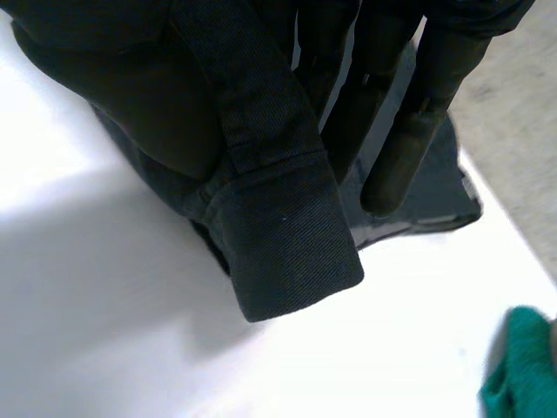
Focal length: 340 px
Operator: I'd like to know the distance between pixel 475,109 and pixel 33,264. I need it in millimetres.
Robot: approx. 628 millimeters
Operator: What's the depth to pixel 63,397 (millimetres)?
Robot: approx. 115 millimeters
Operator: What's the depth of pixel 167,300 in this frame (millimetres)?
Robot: approx. 151 millimeters
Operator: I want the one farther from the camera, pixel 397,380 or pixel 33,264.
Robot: pixel 397,380
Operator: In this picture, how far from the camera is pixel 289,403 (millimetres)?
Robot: approx. 162 millimeters
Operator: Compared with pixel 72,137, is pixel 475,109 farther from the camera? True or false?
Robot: true
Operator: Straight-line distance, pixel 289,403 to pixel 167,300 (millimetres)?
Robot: approx. 76 millimeters
